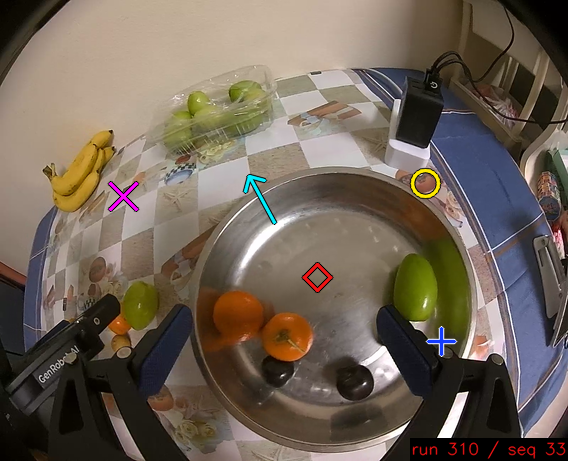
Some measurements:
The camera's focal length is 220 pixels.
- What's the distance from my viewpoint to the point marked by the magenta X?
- Roughly 279 millimeters.
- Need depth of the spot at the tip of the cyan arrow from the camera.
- Roughly 241 millimeters.
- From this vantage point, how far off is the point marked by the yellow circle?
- Roughly 201 millimeters.
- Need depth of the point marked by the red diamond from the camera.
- Roughly 185 millimeters.
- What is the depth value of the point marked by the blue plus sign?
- Roughly 134 millimeters.
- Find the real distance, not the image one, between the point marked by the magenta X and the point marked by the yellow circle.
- Roughly 430 millimeters.
